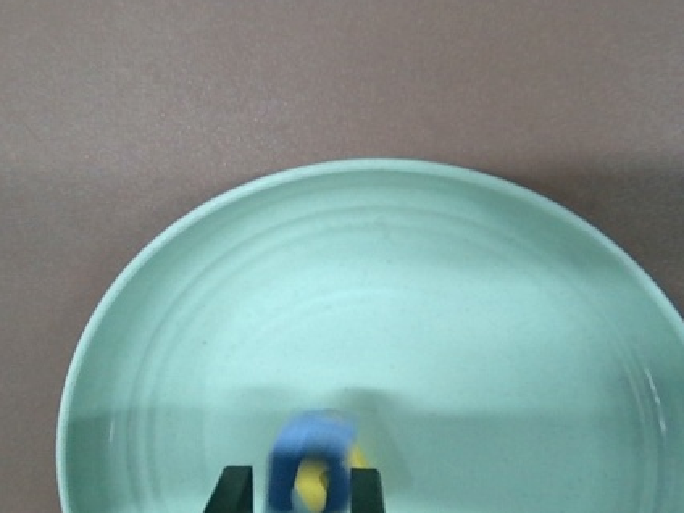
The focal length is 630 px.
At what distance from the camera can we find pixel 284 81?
195 millimetres

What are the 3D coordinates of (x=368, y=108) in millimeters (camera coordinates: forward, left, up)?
(194, -8, 45)

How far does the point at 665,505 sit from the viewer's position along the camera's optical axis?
0.600 feet

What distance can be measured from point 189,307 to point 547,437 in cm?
12.2

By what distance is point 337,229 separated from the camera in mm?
193

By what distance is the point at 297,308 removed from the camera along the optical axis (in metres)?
0.20

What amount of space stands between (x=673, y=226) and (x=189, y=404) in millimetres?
163

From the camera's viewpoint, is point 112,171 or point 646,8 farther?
point 112,171

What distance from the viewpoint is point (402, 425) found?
0.20 metres

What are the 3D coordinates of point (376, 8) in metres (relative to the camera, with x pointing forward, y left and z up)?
(0.190, -0.010, 0.074)

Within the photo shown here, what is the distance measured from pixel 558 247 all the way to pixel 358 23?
0.09m

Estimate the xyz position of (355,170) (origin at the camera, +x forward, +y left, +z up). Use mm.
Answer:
(169, -4, 23)

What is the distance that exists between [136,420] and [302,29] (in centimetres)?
13.6

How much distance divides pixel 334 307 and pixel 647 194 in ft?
0.33

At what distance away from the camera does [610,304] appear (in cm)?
17.7

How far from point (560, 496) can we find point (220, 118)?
0.533 ft

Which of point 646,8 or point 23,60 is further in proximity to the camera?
point 23,60

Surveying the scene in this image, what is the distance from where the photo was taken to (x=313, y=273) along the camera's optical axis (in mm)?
198

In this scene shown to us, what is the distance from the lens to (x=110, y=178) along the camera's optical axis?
205 millimetres

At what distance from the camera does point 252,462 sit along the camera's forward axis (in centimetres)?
20.9
